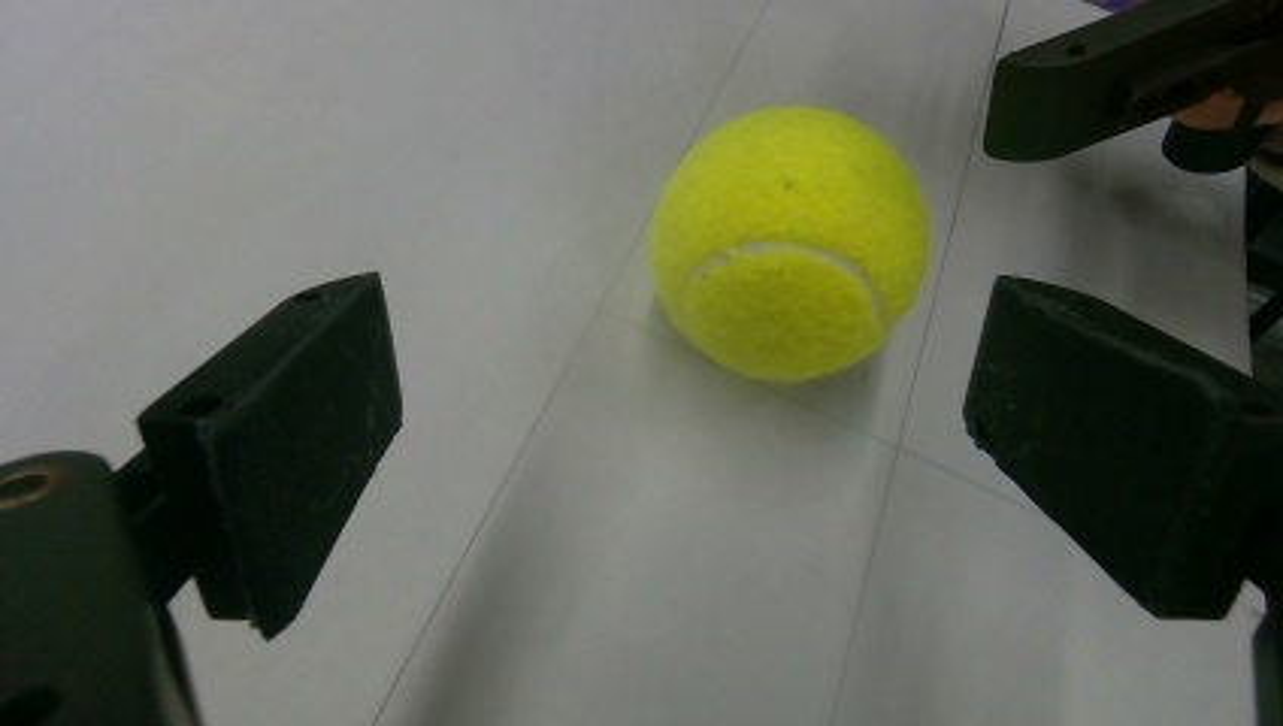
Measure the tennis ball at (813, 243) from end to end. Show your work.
Physical size ≈ 6.2 cm
Edges: (652, 243), (927, 243)
Apparent size = 927 - 652 = 275 px
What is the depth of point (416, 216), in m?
0.19
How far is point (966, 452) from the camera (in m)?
0.19
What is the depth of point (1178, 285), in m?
0.23
